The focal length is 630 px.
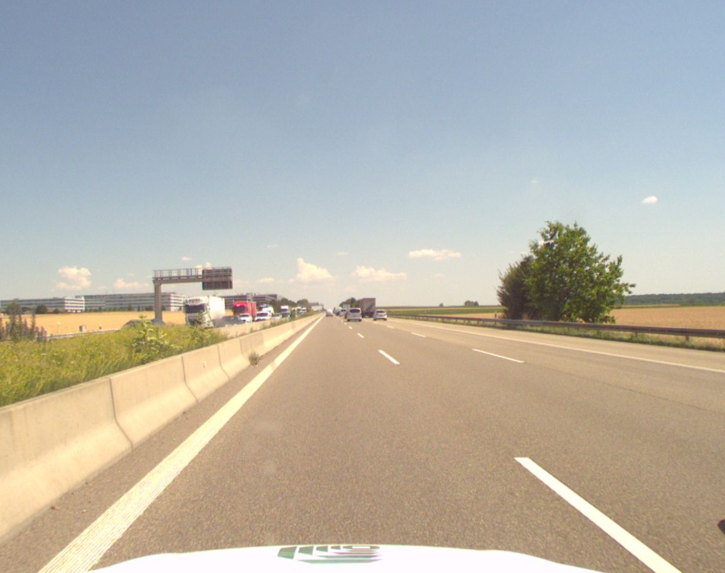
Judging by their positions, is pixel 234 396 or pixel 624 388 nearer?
pixel 234 396

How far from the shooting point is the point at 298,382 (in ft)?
43.5

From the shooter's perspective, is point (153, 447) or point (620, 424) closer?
point (153, 447)

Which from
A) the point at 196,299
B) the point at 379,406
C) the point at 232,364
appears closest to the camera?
the point at 379,406

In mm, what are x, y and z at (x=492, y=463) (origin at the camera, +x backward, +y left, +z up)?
(-6275, -1286, -1736)

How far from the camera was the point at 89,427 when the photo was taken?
6069mm

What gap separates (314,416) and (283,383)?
4.24 meters

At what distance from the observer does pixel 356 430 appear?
794cm

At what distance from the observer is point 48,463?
502cm

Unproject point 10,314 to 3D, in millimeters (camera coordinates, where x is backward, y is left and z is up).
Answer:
(-9246, 5376, -431)

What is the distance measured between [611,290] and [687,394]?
3500 centimetres

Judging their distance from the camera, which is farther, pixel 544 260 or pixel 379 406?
pixel 544 260

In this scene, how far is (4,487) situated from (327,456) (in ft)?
10.3

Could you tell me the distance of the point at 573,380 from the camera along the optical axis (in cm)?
1354

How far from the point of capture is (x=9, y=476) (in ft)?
14.7

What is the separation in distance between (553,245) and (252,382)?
37522 mm

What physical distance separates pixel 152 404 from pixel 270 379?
234 inches

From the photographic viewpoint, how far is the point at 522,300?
53044 millimetres

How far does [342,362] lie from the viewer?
18711 mm

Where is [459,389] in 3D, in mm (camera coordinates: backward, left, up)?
(-12169, -1843, -1973)

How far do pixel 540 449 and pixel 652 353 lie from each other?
53.3 feet

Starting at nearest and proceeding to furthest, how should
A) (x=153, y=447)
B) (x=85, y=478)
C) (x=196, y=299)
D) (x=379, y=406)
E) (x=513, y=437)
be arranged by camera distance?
(x=85, y=478)
(x=153, y=447)
(x=513, y=437)
(x=379, y=406)
(x=196, y=299)

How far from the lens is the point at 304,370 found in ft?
53.5
